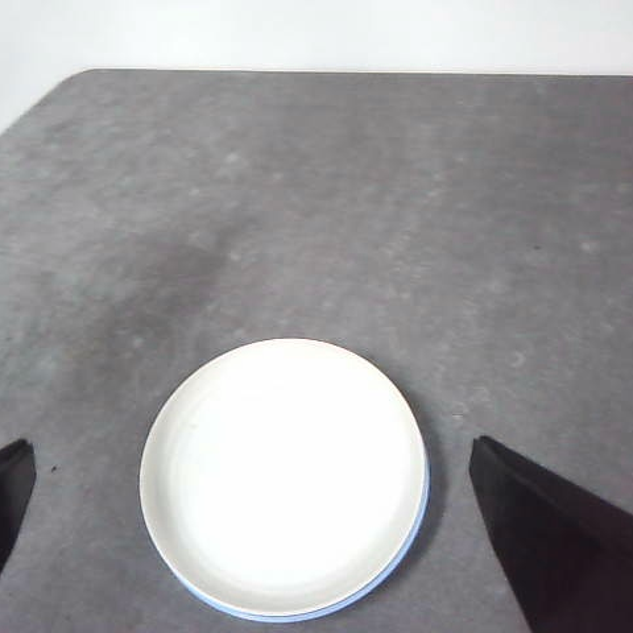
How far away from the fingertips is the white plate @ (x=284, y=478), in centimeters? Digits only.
32.8
